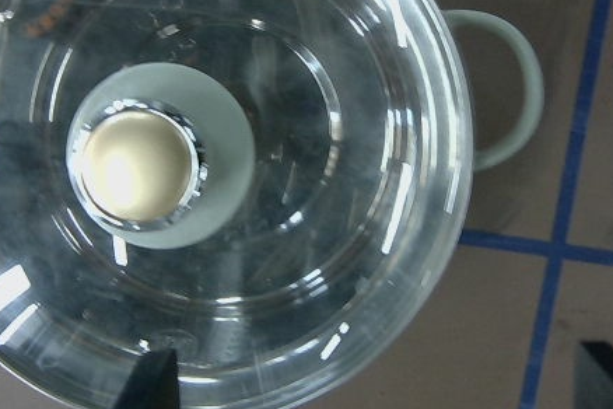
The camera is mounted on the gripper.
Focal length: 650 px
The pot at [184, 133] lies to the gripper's left.
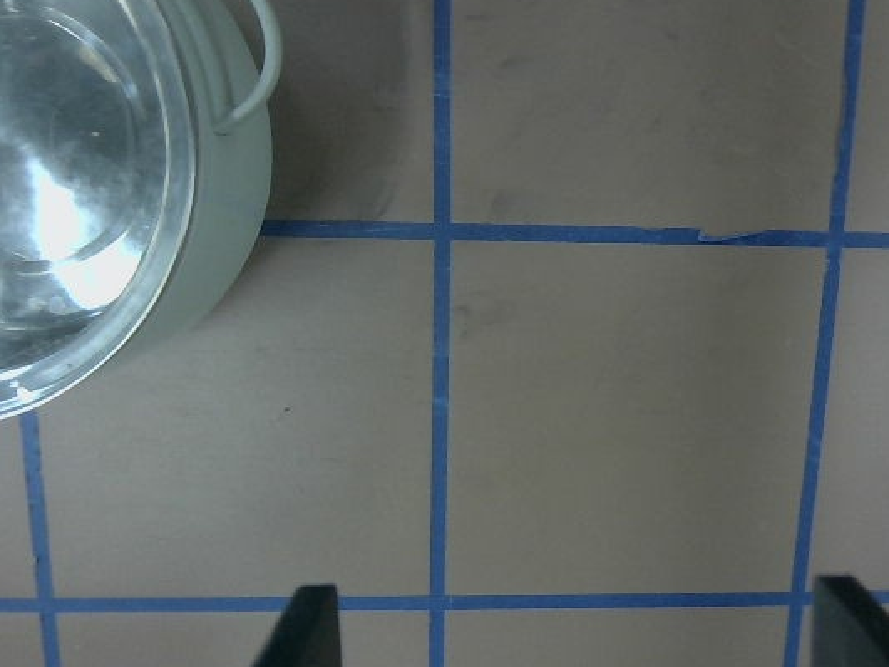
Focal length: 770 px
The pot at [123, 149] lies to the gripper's left.
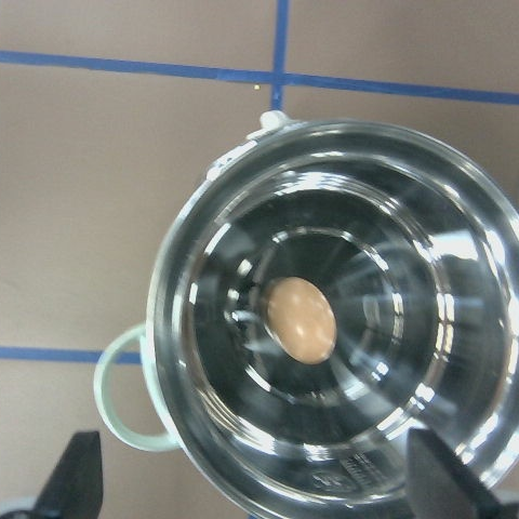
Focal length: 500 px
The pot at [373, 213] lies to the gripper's right.
